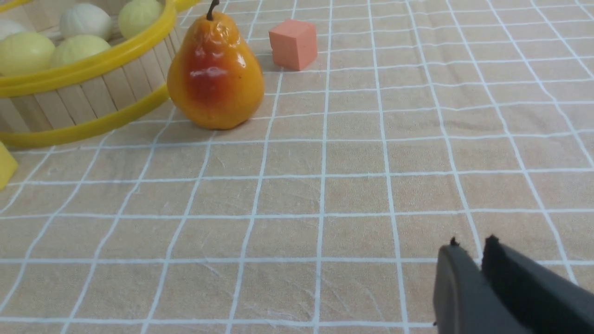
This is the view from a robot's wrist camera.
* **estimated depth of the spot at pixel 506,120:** 0.308 m.
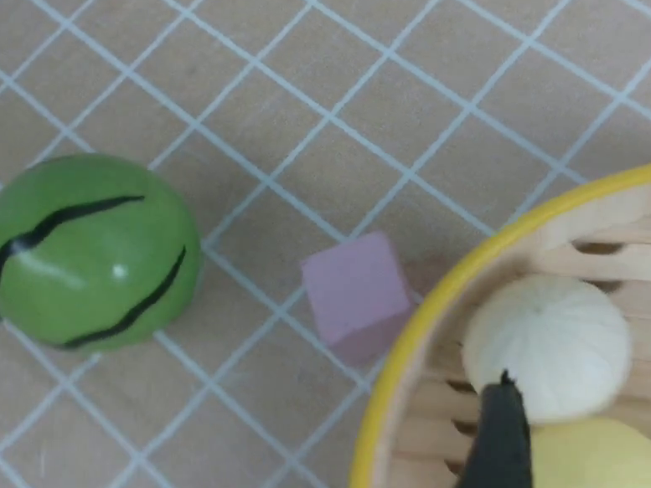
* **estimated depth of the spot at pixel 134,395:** 0.323 m.
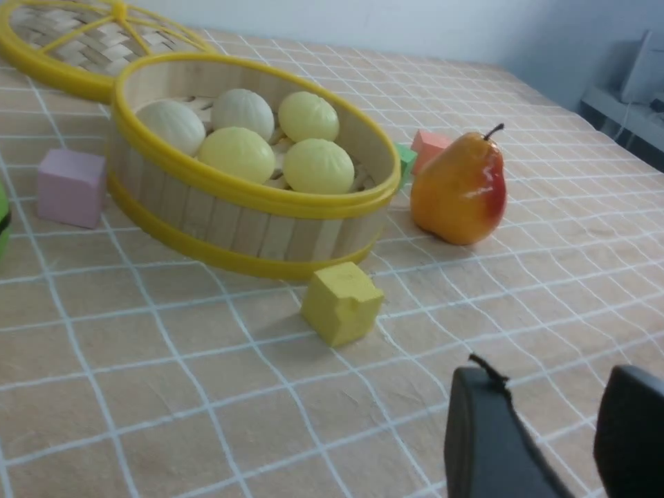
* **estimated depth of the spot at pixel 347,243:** 0.443 m.
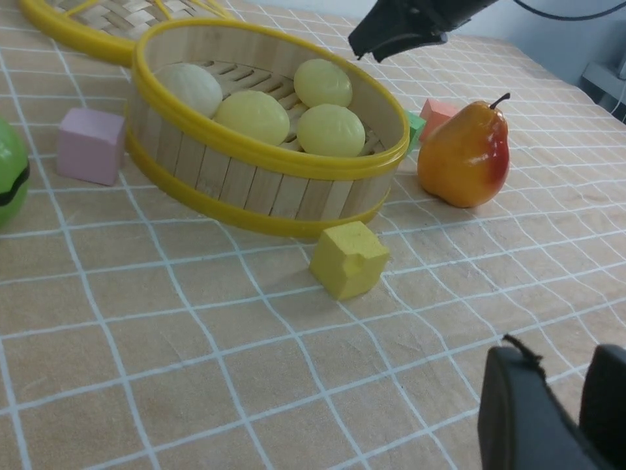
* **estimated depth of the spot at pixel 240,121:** 0.425 m.
